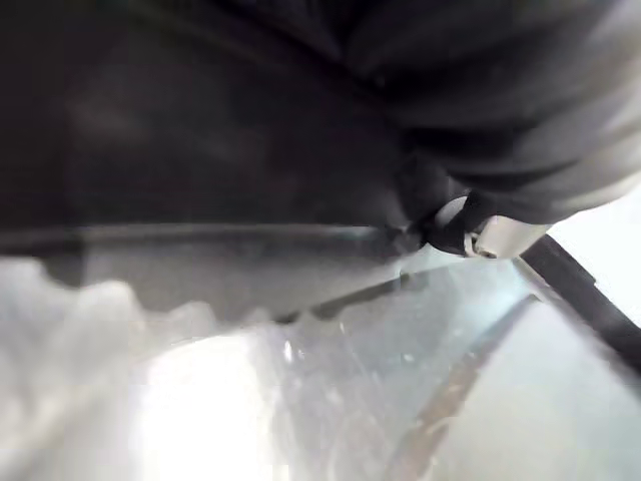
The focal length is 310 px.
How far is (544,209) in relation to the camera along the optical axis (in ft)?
0.346

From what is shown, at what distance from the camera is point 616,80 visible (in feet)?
0.242

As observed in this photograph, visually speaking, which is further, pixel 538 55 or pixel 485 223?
pixel 485 223

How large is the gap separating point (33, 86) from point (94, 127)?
0.014 meters

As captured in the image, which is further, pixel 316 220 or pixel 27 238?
pixel 316 220

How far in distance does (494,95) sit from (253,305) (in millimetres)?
95

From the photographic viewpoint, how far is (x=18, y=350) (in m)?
0.078

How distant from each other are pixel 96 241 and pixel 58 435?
0.047 meters

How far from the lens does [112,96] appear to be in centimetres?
8.1

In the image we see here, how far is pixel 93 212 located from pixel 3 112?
2.8cm

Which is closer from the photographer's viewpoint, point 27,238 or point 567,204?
point 27,238

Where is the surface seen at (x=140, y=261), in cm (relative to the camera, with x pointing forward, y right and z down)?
(8.9, -5.3, 0.1)

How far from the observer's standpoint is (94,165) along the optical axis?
8.9 centimetres

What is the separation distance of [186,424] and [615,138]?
14.6cm

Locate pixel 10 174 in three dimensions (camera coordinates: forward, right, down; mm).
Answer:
(78, -80, -21)

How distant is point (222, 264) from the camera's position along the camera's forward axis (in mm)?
109

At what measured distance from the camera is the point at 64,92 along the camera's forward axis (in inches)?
2.98

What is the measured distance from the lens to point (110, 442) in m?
0.077

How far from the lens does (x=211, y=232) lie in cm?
11.3

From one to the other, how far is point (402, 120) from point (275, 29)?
4.1cm

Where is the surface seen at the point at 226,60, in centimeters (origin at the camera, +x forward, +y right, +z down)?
(8.4, -2.7, -5.3)
